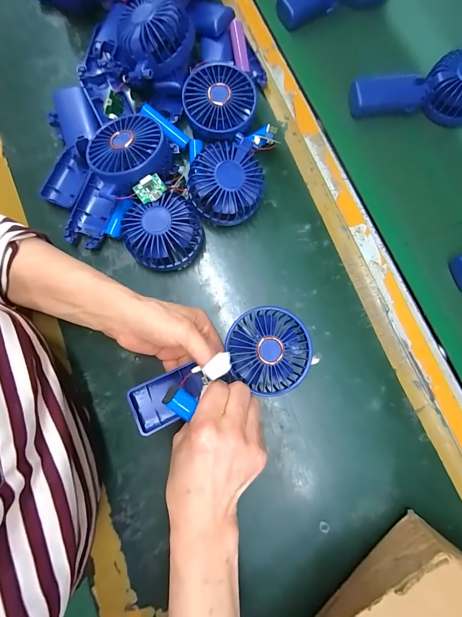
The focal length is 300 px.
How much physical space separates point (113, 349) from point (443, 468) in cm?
38.3

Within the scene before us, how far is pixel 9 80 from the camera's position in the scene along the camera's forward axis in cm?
40.5

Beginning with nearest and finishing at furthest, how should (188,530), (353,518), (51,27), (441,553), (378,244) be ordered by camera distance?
(188,530)
(441,553)
(353,518)
(378,244)
(51,27)

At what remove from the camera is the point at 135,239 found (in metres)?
0.32

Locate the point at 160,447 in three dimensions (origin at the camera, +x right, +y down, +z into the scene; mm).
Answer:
(-74, 145, 324)

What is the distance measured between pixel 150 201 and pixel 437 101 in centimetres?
38.6

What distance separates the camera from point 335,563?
30.7 cm

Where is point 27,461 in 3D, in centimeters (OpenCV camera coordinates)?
(-14.3, 10.7, 22.1)

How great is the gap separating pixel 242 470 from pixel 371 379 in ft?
0.60

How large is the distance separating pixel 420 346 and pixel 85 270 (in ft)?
1.20

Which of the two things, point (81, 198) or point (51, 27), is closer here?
point (81, 198)

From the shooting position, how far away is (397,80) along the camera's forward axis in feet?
1.17

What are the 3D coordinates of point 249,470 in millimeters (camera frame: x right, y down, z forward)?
(15, 126, 238)

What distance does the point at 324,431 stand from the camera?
1.074ft

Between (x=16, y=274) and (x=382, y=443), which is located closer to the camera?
(x=16, y=274)

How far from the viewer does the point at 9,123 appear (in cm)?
39.2

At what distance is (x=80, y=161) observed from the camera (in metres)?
0.36

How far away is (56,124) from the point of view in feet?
1.25

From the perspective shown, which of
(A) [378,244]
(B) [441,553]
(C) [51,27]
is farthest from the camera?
(C) [51,27]

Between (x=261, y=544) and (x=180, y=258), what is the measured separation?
306 millimetres

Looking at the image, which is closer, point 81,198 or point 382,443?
point 382,443

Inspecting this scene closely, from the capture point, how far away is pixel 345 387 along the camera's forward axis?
33.2 centimetres

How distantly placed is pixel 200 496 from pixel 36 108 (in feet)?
1.58
